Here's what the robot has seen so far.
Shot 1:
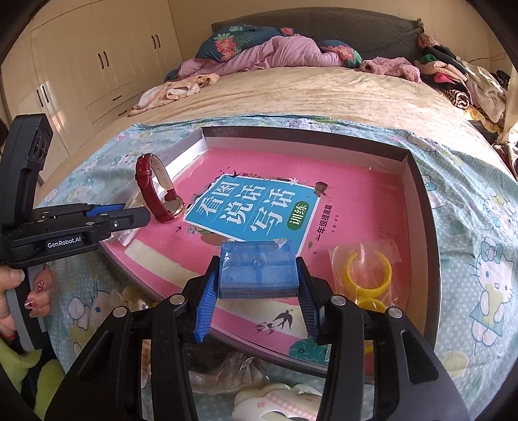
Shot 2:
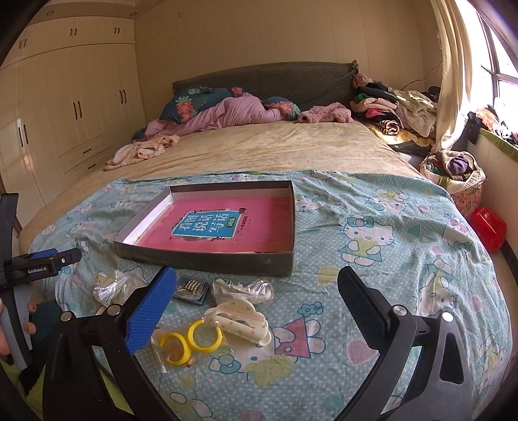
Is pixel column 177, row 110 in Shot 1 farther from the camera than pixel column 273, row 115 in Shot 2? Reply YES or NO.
NO
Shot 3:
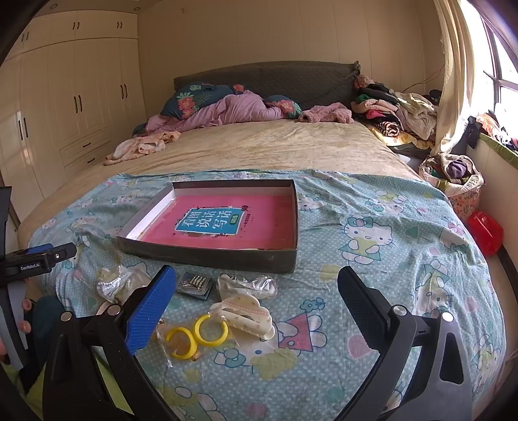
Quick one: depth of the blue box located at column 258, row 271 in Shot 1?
101mm
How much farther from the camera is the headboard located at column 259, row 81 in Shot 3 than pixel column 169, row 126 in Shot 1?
1334mm
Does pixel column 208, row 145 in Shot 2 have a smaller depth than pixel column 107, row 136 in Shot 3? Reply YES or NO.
YES
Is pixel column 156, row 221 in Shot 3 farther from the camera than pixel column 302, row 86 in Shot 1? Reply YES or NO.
NO
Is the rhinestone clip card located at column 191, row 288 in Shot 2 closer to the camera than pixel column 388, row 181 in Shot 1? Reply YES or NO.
NO
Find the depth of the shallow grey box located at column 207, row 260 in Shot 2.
256mm
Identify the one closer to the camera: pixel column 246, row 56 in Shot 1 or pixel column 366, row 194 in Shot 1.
pixel column 366, row 194 in Shot 1
